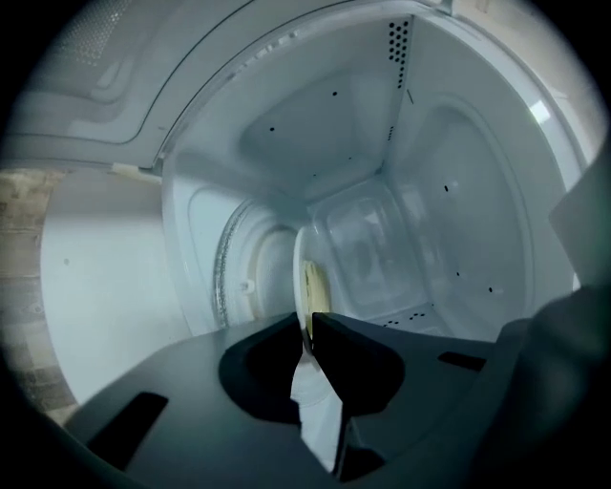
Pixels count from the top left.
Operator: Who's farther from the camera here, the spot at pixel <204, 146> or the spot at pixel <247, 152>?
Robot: I'd go with the spot at pixel <247, 152>.
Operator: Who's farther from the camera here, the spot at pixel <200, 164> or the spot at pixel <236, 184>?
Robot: I'd go with the spot at pixel <236, 184>.
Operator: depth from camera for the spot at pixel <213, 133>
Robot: Roughly 77 millimeters.
